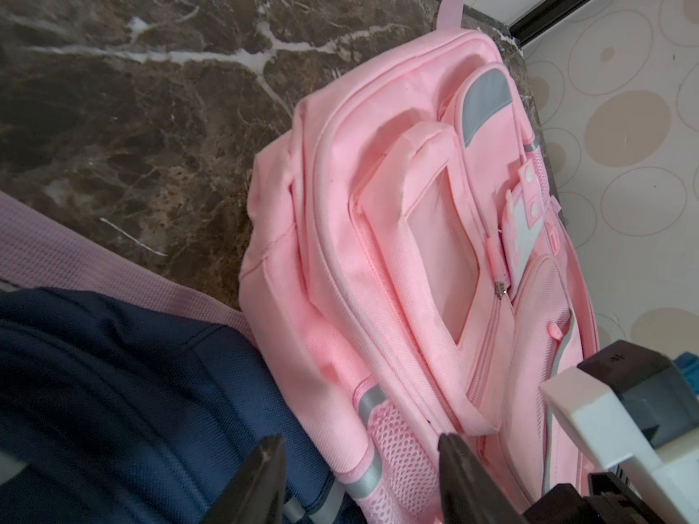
Fingertips: closer than 14 cm to the pink backpack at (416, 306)? Reply YES or NO.
YES
Still short of the grey strip at (374, 396) after the jaws advance 2 cm straight ahead? Reply YES or NO.
YES
Sideways adjustment for the grey strip at (374, 396)? Tell me briefly.
Approximately 0.6 cm right.
